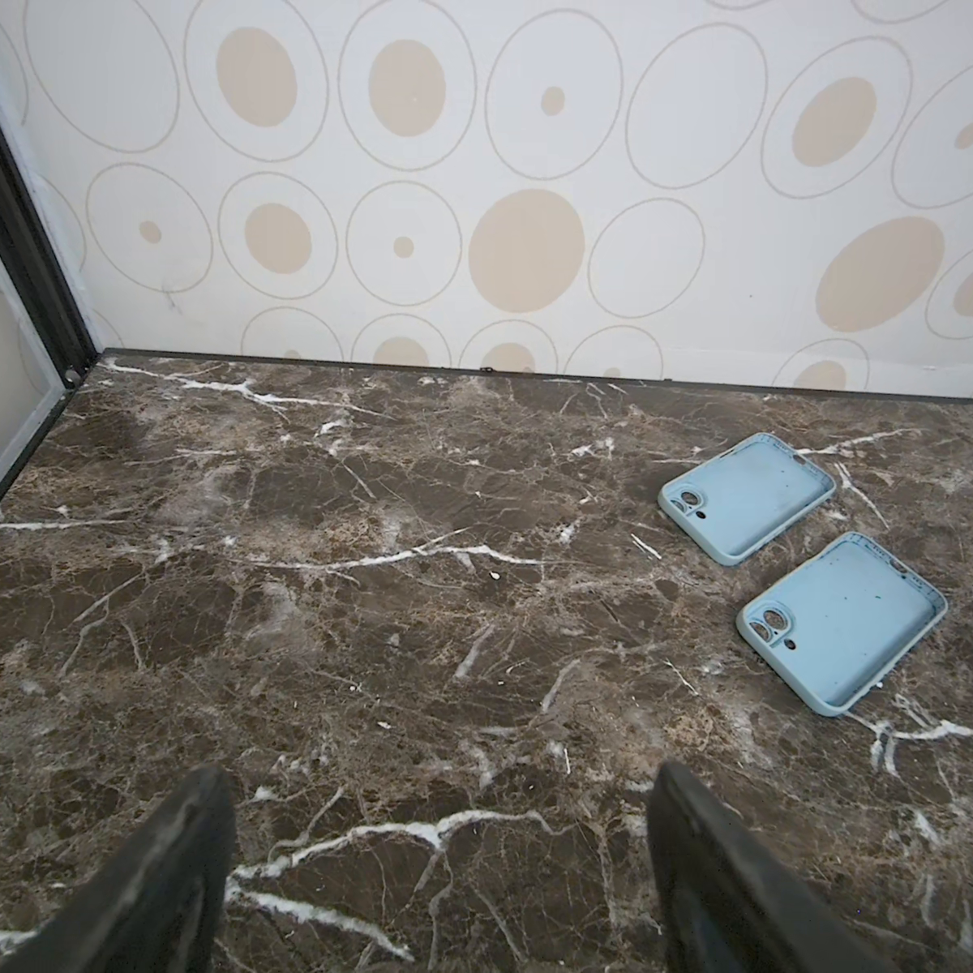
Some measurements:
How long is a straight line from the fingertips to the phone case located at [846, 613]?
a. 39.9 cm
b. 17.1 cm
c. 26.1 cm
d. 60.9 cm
a
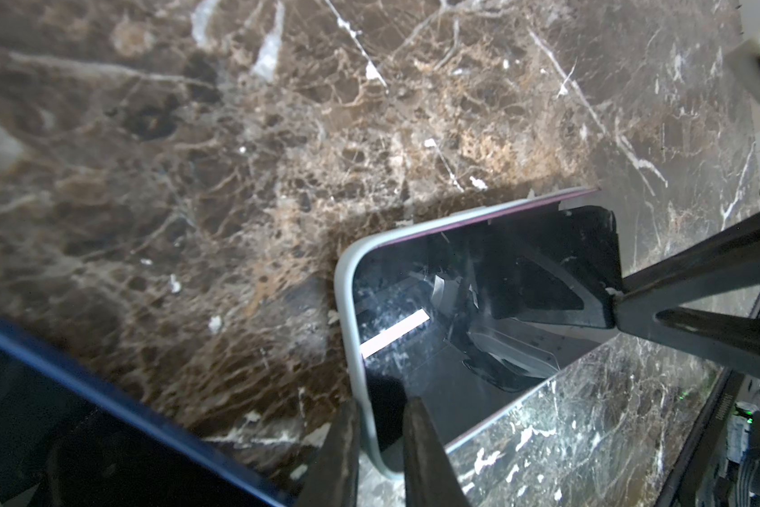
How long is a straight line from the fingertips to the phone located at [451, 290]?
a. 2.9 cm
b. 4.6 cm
b
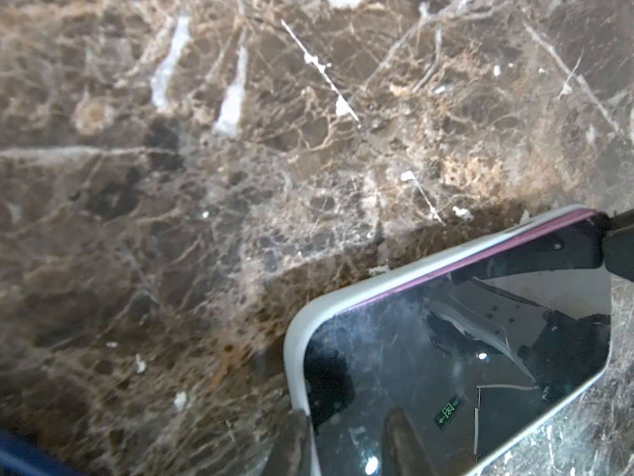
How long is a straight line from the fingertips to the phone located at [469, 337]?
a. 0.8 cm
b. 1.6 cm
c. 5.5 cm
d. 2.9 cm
c
